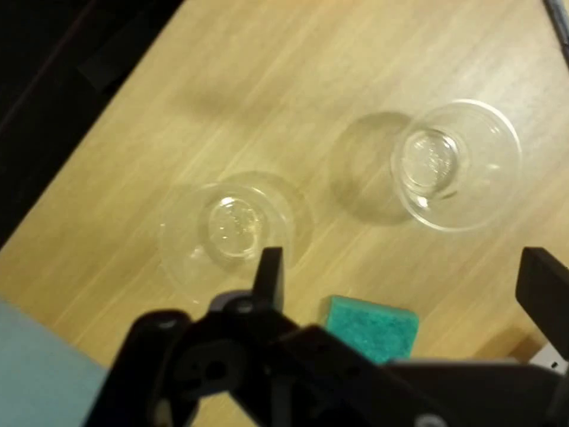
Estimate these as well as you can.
what is distance of pixel (96, 26) to the camera
Report lengths in inches. Leave out the unit.
40.9
Depth of pixel (66, 119) from the viewer (inches)? Leave out the unit.
42.5
How far is pixel (556, 376) from where the picture was taken (inches)? Leave out the unit.
3.4
How far does pixel (368, 193) lie from the point of view of this shot (inches)? Leave out the unit.
15.2
